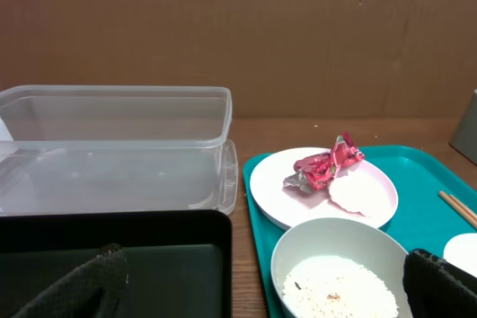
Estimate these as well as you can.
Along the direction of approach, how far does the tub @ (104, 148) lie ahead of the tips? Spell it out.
nineteen centimetres
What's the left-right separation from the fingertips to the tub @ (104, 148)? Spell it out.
left: sixteen centimetres
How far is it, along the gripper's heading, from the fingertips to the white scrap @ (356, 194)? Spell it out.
twenty-six centimetres
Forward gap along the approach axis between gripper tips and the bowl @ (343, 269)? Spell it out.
thirteen centimetres
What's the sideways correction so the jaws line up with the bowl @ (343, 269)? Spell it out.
right: seven centimetres
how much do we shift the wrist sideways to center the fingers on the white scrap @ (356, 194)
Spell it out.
right: twelve centimetres
